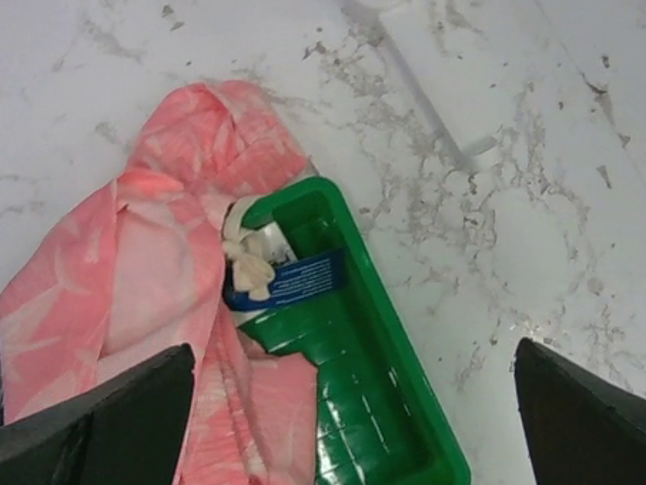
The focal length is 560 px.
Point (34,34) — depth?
about 52.7cm
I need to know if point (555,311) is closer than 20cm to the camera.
no
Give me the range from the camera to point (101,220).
about 38.2cm
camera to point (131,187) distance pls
about 38.5cm
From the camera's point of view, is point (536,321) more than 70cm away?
no
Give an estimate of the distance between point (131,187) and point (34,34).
about 24.3cm
